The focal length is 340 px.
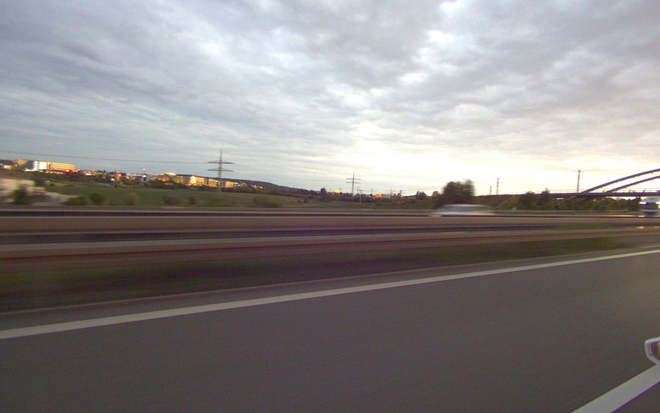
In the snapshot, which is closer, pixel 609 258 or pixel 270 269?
pixel 270 269

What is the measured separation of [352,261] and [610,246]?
11978 mm

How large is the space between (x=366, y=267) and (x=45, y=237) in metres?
6.88

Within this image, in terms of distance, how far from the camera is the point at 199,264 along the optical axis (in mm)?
6398

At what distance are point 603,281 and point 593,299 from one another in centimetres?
219

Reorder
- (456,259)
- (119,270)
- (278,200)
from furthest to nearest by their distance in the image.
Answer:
(278,200), (456,259), (119,270)

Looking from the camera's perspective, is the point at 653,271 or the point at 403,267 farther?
the point at 653,271

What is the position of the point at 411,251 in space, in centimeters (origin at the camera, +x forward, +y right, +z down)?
(910, 216, 116)

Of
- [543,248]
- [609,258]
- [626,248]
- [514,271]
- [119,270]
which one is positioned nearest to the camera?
[119,270]

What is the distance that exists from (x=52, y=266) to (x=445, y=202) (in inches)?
2757

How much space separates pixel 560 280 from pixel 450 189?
218 ft

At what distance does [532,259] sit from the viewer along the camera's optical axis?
403 inches

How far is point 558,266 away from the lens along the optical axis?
934cm

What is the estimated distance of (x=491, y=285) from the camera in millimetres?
6762

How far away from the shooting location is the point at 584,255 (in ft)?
37.9

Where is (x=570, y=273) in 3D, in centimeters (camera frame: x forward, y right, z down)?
(826, 583, 155)

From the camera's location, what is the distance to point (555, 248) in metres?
12.6

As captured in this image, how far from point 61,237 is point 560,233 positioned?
48.1 feet

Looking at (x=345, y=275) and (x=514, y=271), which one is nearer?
(x=345, y=275)

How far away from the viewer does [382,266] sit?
817 cm

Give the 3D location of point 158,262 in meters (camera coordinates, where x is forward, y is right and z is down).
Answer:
(5.55, -2.76, 0.87)

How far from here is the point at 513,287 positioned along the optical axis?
21.9 ft

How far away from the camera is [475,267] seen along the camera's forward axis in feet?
28.7
